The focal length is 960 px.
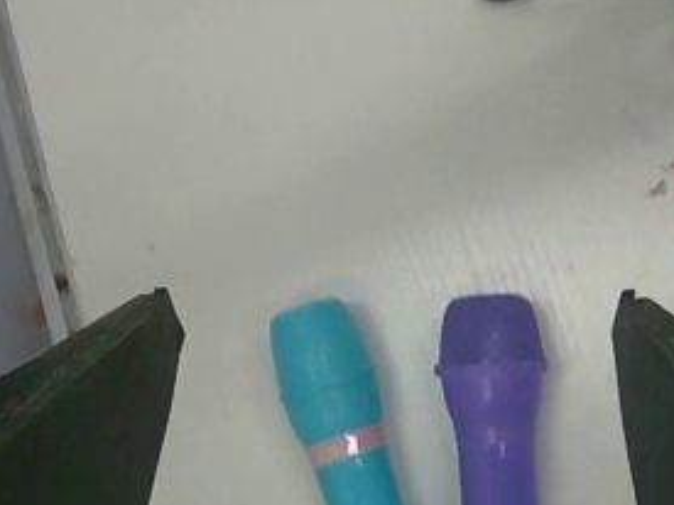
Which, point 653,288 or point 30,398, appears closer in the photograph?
point 30,398

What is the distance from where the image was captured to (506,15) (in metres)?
0.466

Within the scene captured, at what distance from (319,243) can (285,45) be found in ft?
0.353

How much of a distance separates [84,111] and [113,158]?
34 mm

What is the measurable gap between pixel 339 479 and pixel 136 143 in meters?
0.215

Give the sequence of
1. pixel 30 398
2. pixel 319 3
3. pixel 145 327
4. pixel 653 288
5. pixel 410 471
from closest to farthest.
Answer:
pixel 30 398 < pixel 145 327 < pixel 653 288 < pixel 410 471 < pixel 319 3

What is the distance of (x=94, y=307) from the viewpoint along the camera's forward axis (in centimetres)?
52.3

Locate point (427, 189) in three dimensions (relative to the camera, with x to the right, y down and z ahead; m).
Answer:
(0.045, -0.031, 0.469)

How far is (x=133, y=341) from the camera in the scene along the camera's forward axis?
13.4 cm

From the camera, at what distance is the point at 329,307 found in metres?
0.445

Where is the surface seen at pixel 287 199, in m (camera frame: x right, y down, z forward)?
(-0.024, -0.027, 0.493)

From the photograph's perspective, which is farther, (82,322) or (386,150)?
(82,322)

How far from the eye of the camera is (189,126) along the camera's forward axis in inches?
20.36

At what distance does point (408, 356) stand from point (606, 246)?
108 millimetres

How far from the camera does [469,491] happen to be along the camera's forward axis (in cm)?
41.1

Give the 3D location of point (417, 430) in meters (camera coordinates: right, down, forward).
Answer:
(0.039, 0.084, 0.457)

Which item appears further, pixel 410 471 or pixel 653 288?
pixel 410 471

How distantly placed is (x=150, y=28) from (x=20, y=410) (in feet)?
1.500

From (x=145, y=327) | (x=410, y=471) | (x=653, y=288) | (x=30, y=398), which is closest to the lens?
(x=30, y=398)

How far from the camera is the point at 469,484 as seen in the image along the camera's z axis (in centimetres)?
41.1

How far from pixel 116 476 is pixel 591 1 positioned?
388mm

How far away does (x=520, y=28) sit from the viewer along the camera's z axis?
1.517 feet

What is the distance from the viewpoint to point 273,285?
490mm
